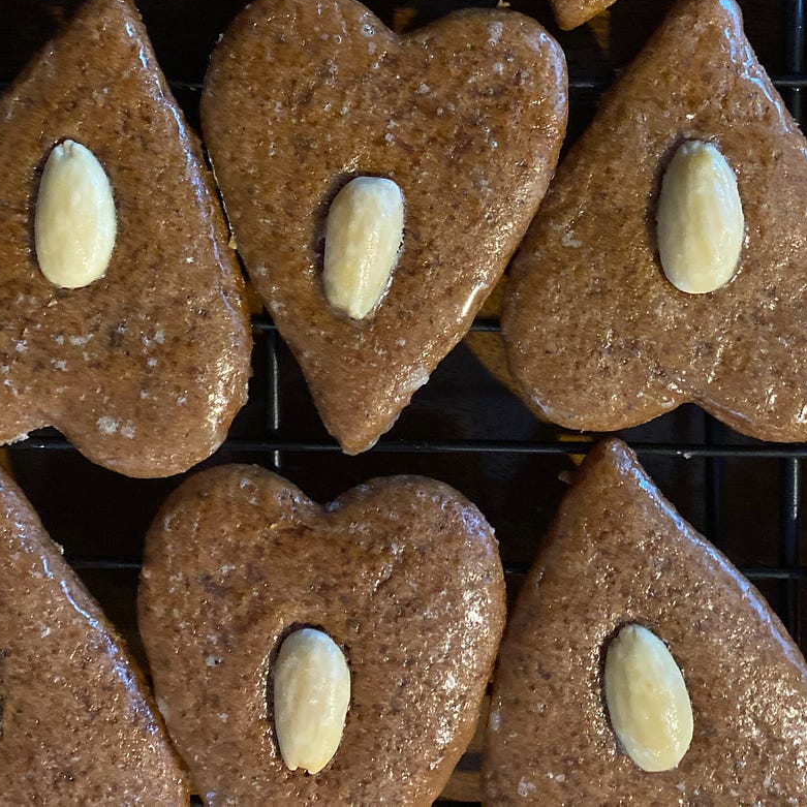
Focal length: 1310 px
the blanched almond at (x=699, y=219) end-to-end length:
2.2 centimetres
the blanched almond at (x=699, y=219) grip opening:
1.2 centimetres
the gingerbread cookie at (x=74, y=269) ↔ the blanched almond at (x=699, y=219) distance:
8.9 centimetres
camera depth of the blanched almond at (x=699, y=219):
18.5 centimetres
camera range to the gingerbread cookie at (x=74, y=269):
18.6 centimetres
